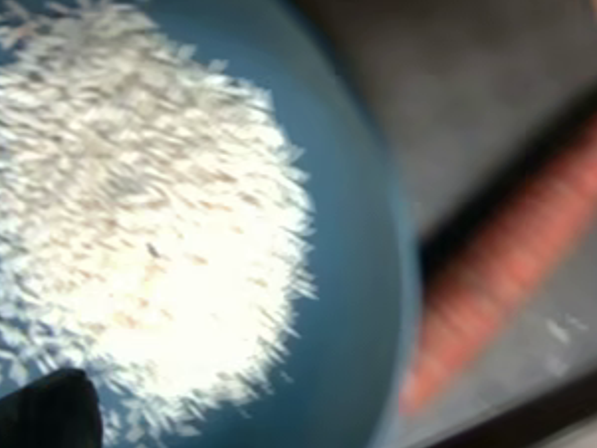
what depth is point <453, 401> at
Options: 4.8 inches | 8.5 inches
8.5 inches

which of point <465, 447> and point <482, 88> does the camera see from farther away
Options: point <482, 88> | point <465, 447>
point <465, 447>

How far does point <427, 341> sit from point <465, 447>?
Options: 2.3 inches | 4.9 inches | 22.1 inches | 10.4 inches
2.3 inches

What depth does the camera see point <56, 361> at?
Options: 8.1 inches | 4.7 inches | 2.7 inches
8.1 inches

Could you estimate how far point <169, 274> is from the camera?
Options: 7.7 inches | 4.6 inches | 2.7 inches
7.7 inches

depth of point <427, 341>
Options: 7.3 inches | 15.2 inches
7.3 inches

